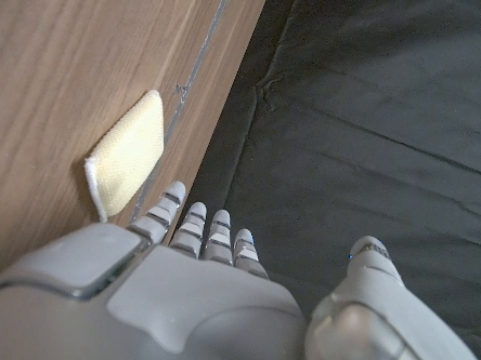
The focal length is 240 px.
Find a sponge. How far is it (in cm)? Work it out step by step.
Pixel: (126, 167)
Opposite edges: (92, 199), (163, 108)
Span in the image = √((163 - 92)² + (199 - 108)²) = 115 px
Physical span ≈ 10.6 cm
Depth = focal length × physical span / span in the image = 240 × 10.6 / 115 = 22.1 cm
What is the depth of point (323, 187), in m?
0.590
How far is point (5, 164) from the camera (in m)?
0.126
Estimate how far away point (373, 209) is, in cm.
59.6
